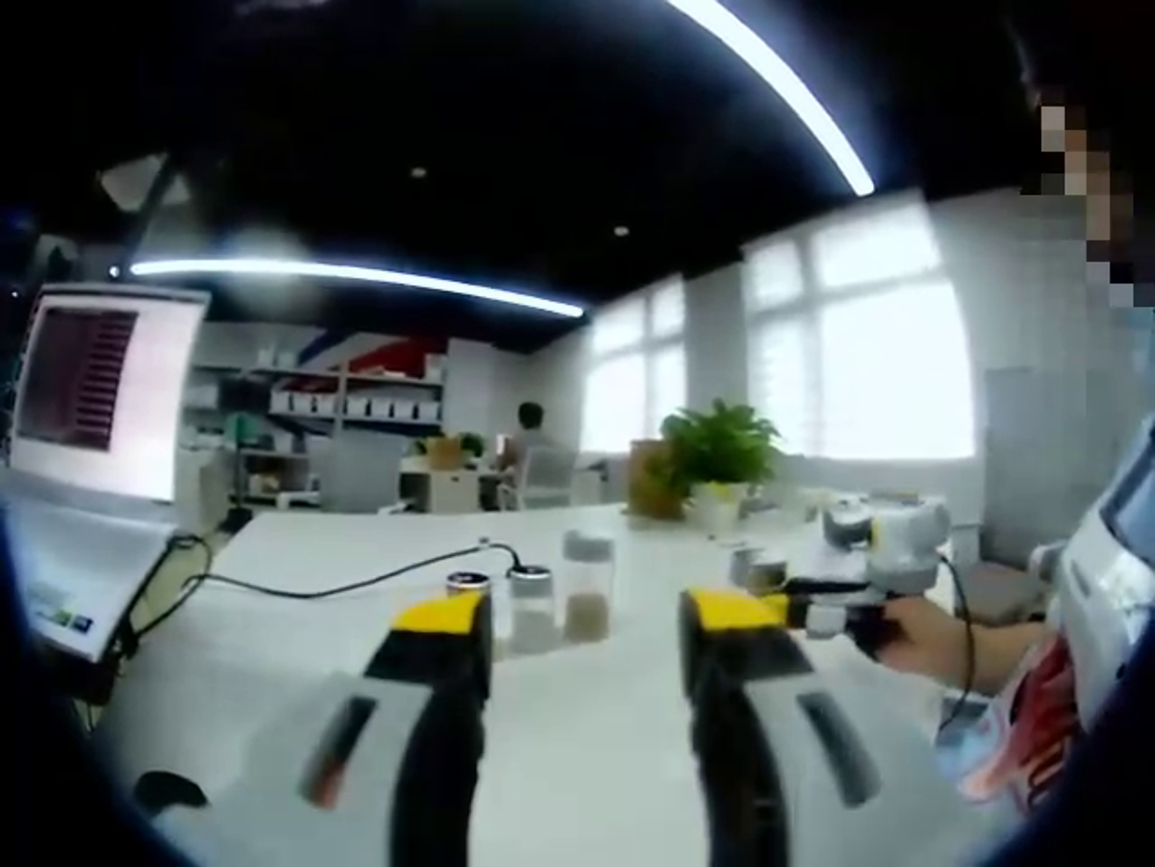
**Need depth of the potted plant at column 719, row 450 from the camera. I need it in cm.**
Around 100.5 cm.

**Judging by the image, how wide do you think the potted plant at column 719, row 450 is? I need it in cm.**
Just about 32.3 cm.

